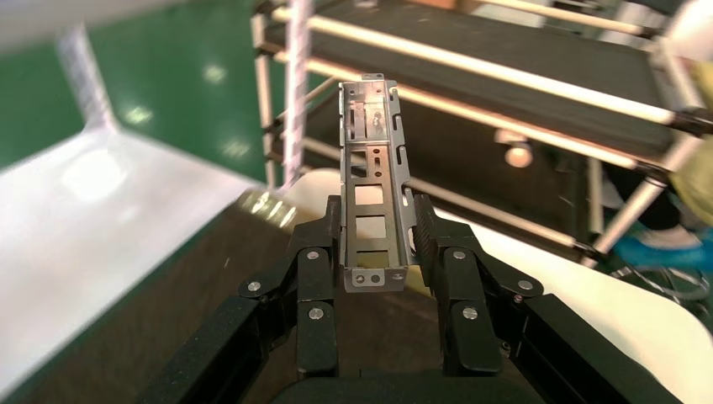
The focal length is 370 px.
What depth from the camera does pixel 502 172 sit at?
127.7 cm

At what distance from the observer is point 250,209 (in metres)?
0.485

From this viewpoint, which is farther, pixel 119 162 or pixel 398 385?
pixel 119 162

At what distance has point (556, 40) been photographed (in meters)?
1.136

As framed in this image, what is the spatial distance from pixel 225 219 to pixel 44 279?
0.821 ft

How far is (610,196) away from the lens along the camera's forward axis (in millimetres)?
1087

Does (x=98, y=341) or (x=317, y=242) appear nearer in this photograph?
(x=317, y=242)

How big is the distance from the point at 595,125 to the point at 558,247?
0.366m

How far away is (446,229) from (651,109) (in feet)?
2.711

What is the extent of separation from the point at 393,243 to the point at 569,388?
8.2 centimetres

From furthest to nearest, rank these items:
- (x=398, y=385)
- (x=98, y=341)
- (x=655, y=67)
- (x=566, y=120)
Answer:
1. (x=655, y=67)
2. (x=566, y=120)
3. (x=98, y=341)
4. (x=398, y=385)

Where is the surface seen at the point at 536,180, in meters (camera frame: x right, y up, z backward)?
(0.622, 0.090, -1.263)

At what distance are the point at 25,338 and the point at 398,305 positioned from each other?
41.4 centimetres

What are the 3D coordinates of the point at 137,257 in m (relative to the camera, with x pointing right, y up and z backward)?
(-0.325, -0.075, -0.537)

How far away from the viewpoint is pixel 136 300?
15.02 inches

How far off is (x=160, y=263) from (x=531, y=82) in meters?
0.798

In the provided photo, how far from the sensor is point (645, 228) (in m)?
1.213

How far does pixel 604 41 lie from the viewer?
118.6 cm

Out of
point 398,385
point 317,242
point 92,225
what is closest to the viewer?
point 398,385

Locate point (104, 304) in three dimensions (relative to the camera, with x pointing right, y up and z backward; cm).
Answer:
(-32.3, -12.5, -46.3)

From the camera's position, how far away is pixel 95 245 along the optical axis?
21.19 inches

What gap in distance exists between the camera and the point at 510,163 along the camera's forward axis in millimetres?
1326

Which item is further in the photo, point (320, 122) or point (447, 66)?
point (320, 122)
